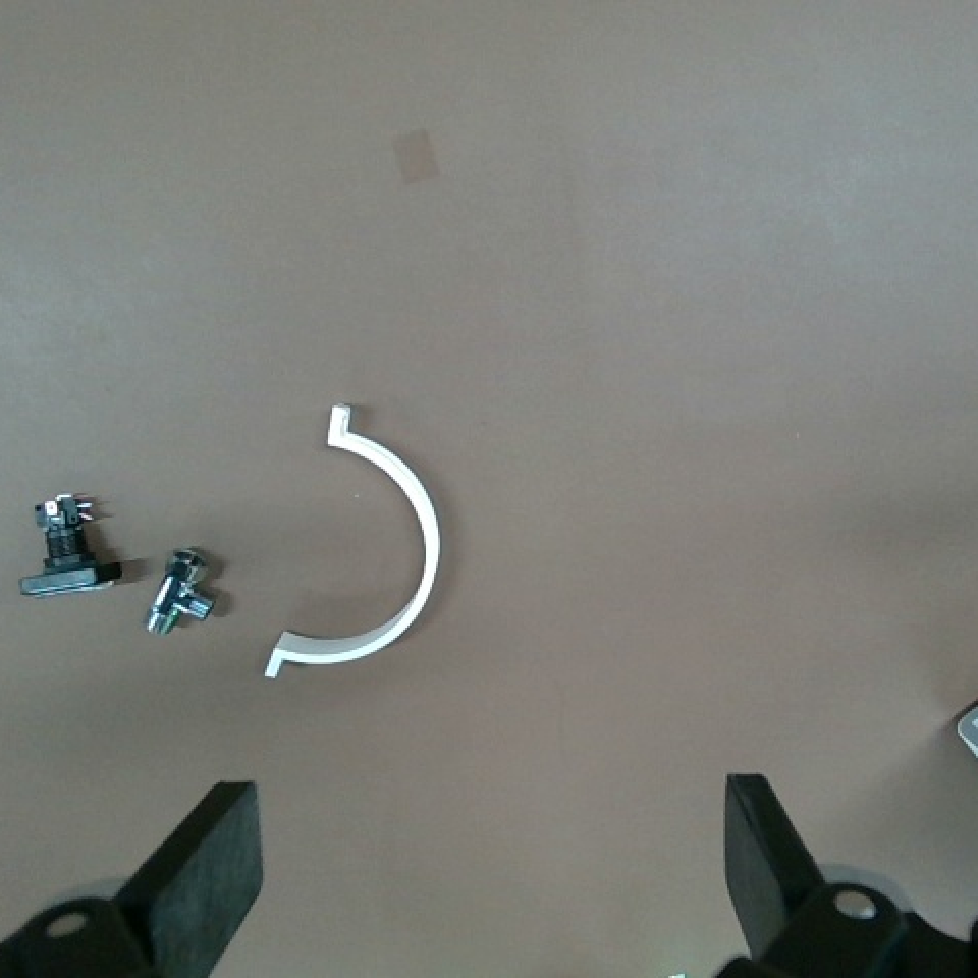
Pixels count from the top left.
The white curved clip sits 16.4 inches from the gripper's fingertips.
